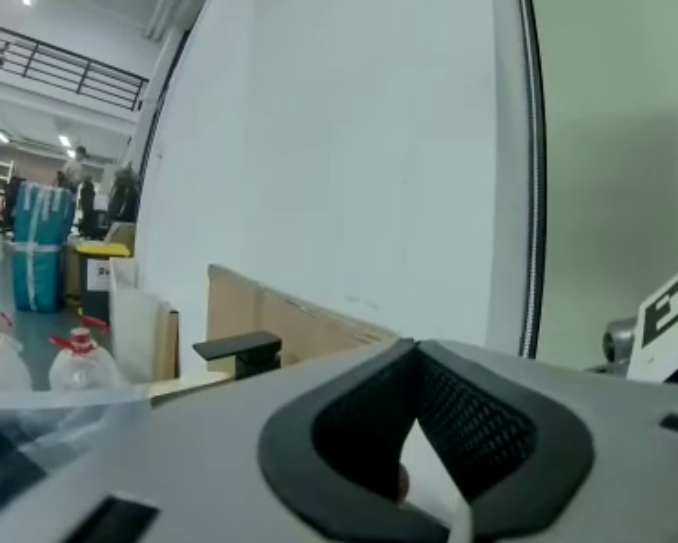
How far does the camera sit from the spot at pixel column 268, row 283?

0.550 meters

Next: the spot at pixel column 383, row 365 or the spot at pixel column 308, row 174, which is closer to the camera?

the spot at pixel column 383, row 365

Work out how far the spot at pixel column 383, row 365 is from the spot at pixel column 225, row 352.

0.269 meters

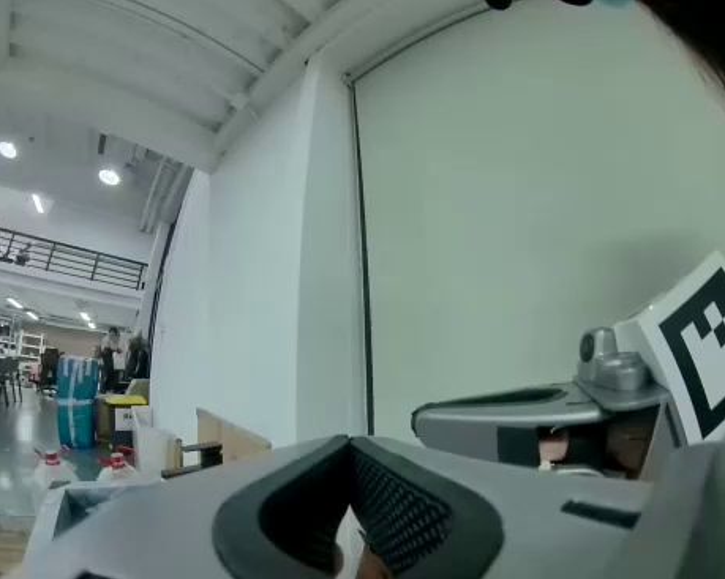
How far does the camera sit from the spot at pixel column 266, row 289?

0.637 meters

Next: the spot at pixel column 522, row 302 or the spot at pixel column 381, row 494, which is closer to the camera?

the spot at pixel column 381, row 494

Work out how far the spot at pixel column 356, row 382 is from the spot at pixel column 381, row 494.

0.581 meters

